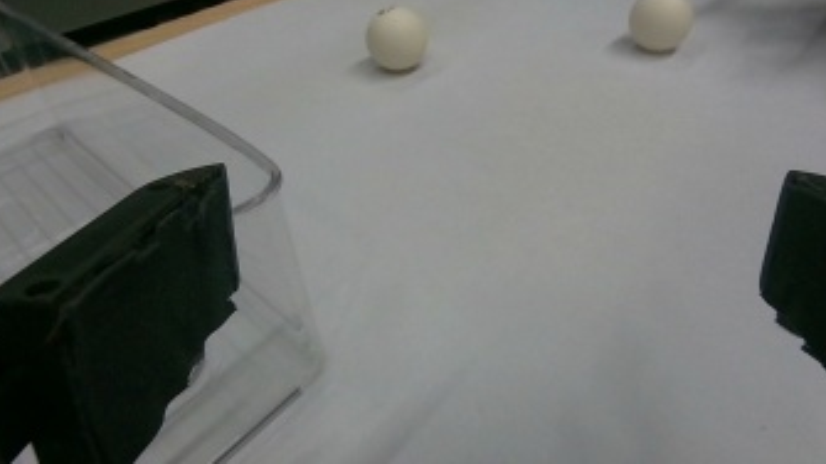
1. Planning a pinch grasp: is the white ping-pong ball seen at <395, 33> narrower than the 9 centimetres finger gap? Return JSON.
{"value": true}
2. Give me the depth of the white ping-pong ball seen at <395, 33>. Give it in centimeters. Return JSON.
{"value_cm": 33.4}
